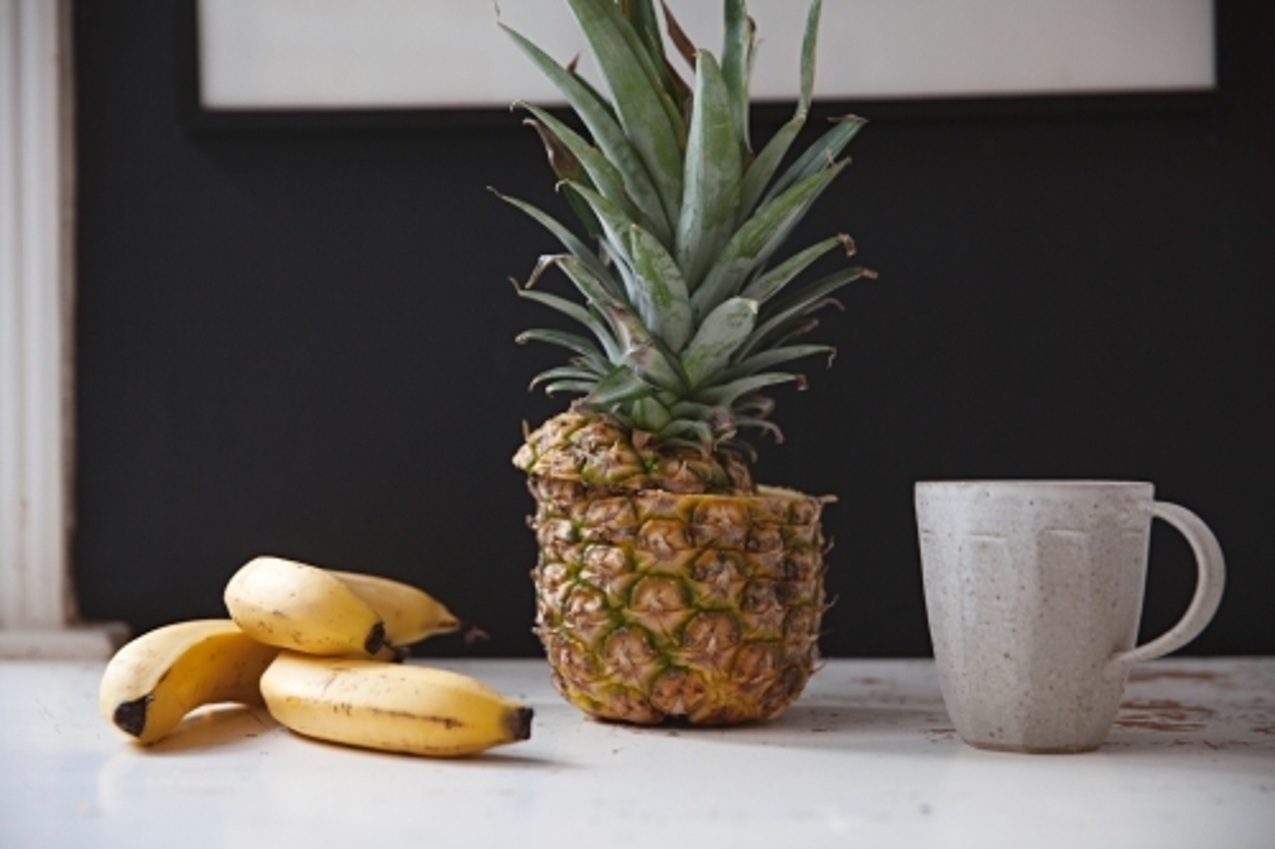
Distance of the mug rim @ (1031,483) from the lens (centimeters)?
around 74.3 cm

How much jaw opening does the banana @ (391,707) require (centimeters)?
around 3.1 cm

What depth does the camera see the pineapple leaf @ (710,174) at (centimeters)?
around 79.7 cm

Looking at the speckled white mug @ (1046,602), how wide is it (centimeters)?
around 10.1 cm

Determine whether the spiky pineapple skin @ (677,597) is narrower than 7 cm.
no

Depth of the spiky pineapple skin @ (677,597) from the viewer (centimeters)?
around 78.9 cm

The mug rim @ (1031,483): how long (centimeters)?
around 8.6 cm

